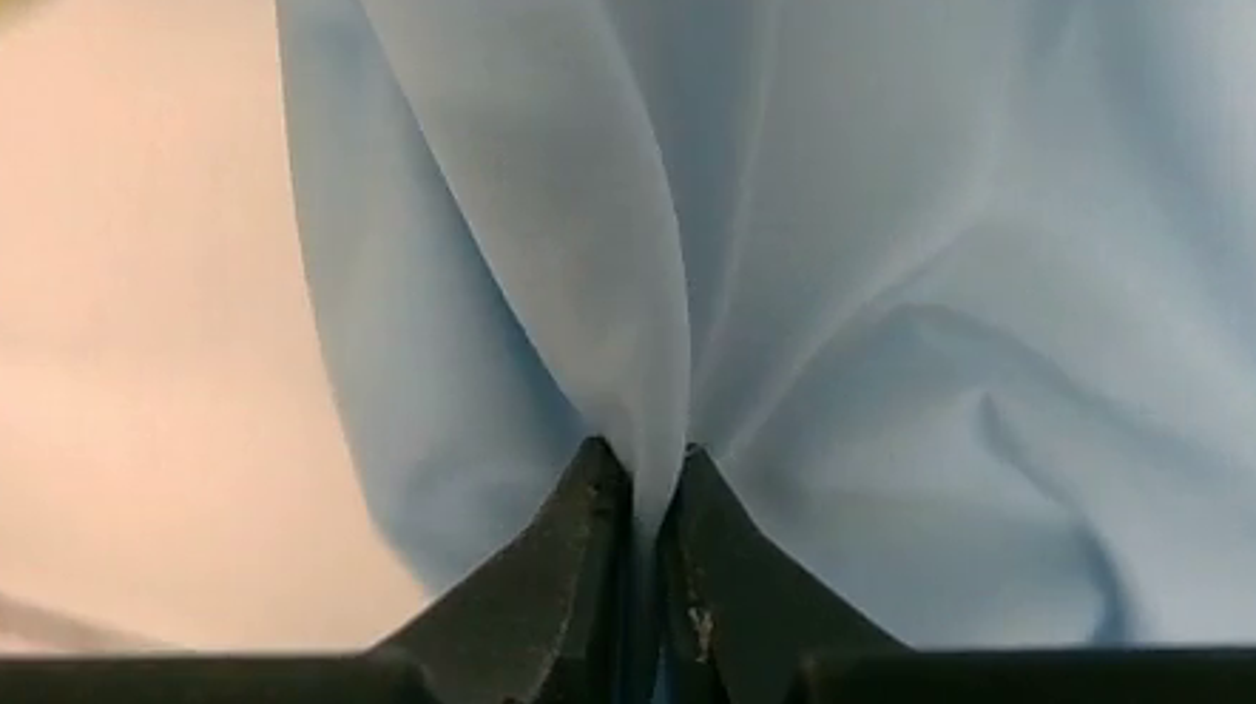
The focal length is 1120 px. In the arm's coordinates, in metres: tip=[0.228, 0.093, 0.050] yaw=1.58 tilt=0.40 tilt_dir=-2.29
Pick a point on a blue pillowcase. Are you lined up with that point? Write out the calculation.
Blue pillowcase: at (1010, 24)
Going straight down, the gripper lands at: (715, 296)
Error right in the image ≈ 0.038 m
Error up in the image ≈ 0.043 m
Image right, in the arm's axes = (cos(yaw), sin(yaw)) = (cos(1.58), sin(1.58)) = (-0.009, 1.000)
Image up, in the arm's axes = (-sin(yaw), cos(yaw)) = (-1.000, -0.009)
Move = error right * image right + error up * image up = 0.038 * (-0.009, 1.000) + 0.043 * (-1.000, -0.009) = (-0.043, 0.038) m
Goal = tip + move = (0.228, 0.093) + (-0.043, 0.038) = (0.185, 0.131) m
Distance to move = sqrt((-0.043)^2 + 0.038^2) = 0.057 m
Lined up (within 0.02 m)? 0.057 >= 0.02, so no
